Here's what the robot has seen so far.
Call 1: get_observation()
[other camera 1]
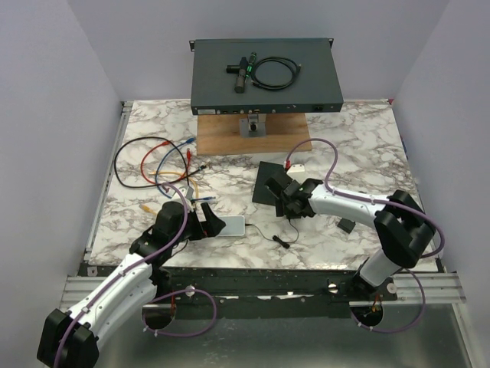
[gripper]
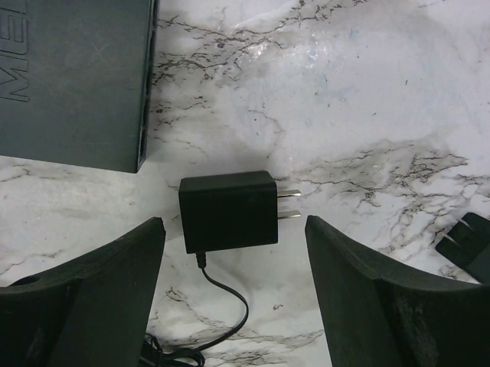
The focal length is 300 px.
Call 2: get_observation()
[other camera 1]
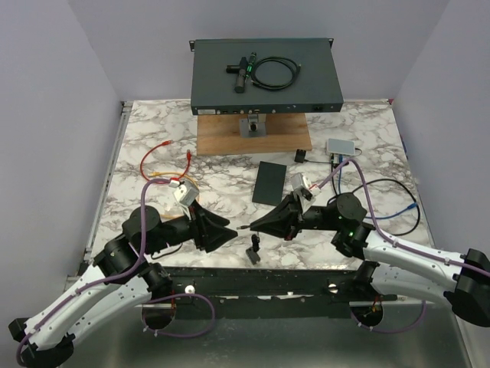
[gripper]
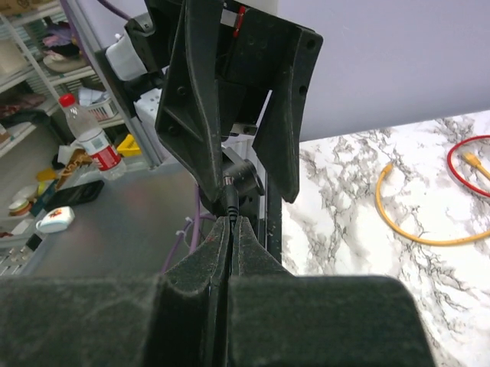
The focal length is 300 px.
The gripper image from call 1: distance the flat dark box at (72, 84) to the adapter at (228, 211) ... 3.4 inches
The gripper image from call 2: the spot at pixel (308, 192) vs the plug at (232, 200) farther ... The spot at pixel (308, 192)
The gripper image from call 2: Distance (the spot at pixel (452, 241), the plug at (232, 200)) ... 15.3 inches
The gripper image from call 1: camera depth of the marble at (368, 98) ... 6.6 inches
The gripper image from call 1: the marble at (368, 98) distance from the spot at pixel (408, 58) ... 1.2 inches
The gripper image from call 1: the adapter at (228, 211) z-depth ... 5.9 inches
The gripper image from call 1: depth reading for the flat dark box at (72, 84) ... 4.8 inches
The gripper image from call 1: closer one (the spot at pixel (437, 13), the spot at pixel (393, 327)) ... The spot at pixel (393, 327)
